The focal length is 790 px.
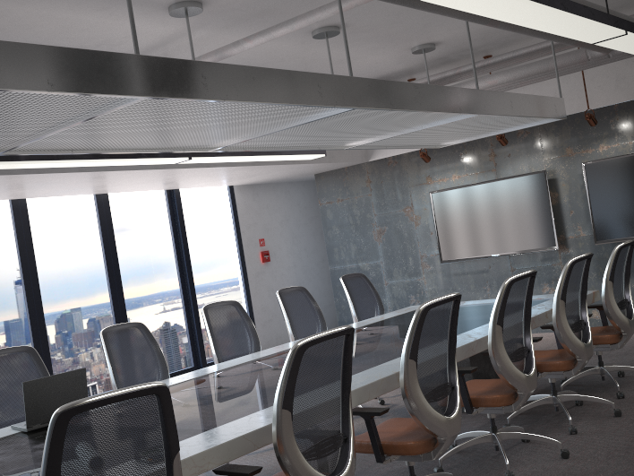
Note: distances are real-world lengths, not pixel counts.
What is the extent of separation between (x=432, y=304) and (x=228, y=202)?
799 cm

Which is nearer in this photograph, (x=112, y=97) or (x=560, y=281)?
(x=112, y=97)

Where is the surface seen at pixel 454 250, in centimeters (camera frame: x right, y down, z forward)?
(178, 16, 1031)

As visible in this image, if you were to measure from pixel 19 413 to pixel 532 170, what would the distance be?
266 inches

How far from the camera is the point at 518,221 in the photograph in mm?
9717

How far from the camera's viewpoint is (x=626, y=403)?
5.87 m

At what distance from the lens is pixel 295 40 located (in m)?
7.14

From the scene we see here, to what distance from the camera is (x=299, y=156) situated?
27.5ft

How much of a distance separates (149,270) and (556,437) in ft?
21.2

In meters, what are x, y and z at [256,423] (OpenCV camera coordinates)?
(-0.28, 0.85, 3.64)

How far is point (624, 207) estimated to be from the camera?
891 centimetres

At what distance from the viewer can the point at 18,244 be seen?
9032mm

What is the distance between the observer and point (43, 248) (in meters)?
9.29

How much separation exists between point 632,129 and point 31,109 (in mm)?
7213

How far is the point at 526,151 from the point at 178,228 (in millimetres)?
4677

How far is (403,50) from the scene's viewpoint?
8.24 m

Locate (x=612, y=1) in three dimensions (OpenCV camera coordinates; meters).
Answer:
(2.81, -2.25, 7.59)

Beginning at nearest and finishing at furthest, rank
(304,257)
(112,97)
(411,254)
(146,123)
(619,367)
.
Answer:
(112,97), (146,123), (619,367), (411,254), (304,257)

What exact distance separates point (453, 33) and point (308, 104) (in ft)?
12.7

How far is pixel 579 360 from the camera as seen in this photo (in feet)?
18.1

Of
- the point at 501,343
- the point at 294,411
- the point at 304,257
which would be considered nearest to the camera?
the point at 294,411

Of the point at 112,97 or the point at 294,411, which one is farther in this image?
the point at 112,97

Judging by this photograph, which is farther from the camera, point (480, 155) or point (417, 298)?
point (417, 298)
